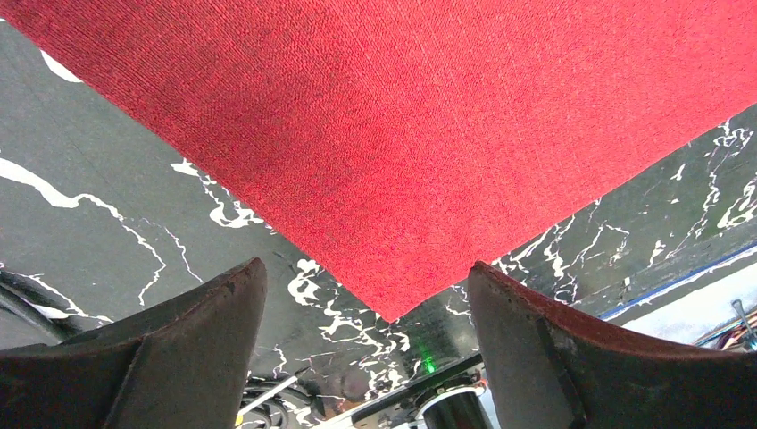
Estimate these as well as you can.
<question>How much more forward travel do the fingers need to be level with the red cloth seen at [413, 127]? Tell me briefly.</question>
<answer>5.8 cm ahead.</answer>
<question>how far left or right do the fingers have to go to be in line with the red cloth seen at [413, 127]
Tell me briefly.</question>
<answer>Best guess: 2.1 cm right.</answer>
